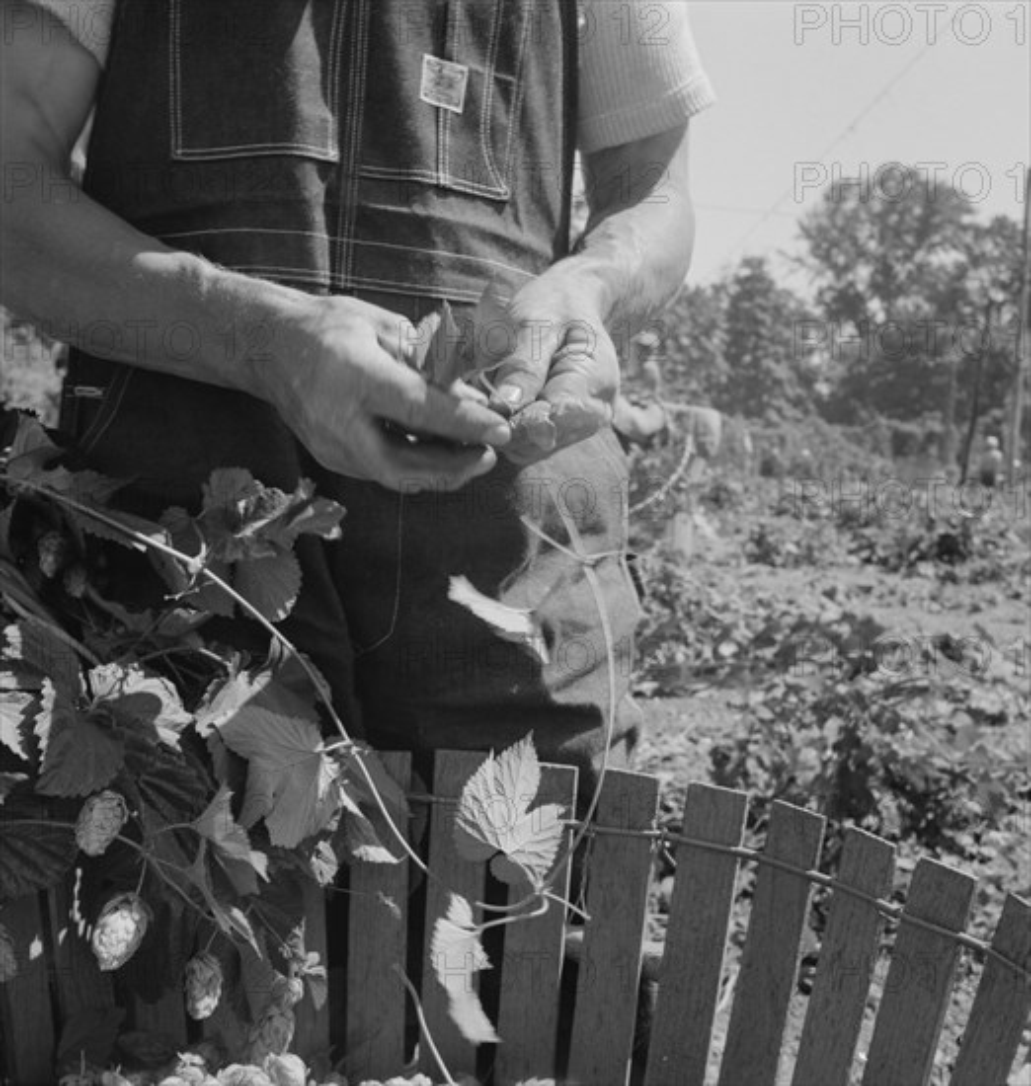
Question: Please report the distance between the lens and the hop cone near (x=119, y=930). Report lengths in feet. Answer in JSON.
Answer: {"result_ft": 4.9}

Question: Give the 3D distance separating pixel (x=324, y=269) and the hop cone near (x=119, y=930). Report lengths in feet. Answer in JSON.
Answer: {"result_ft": 1.8}

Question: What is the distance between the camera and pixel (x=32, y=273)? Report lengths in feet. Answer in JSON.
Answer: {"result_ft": 5.3}

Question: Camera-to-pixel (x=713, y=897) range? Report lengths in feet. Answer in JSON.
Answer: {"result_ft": 5.8}

